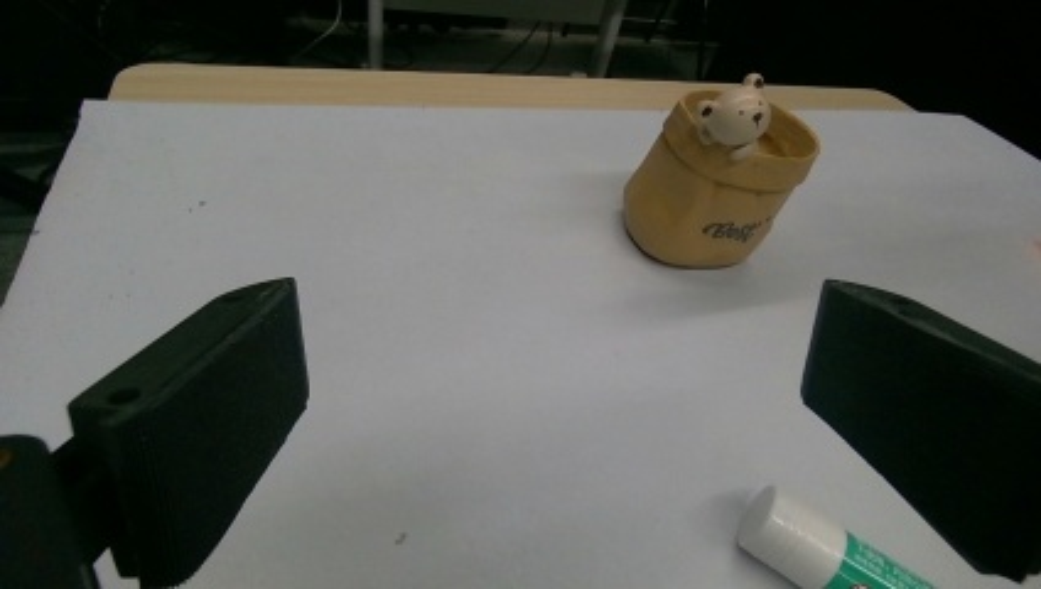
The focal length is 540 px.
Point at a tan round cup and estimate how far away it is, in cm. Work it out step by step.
Pixel: (705, 200)
Endpoints: (654, 143), (775, 218)
Span in pixels = sqrt((775 - 654)^2 + (218 - 143)^2) = 142 px
True span: about 7.7 cm
Distance = focal length * true span / span in pixels = 540 * 7.7 / 142 = 29.3 cm
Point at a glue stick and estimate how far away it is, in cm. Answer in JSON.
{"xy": [789, 536], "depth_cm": 18.2}
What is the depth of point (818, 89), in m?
0.61
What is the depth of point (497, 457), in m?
0.20
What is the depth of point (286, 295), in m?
0.08
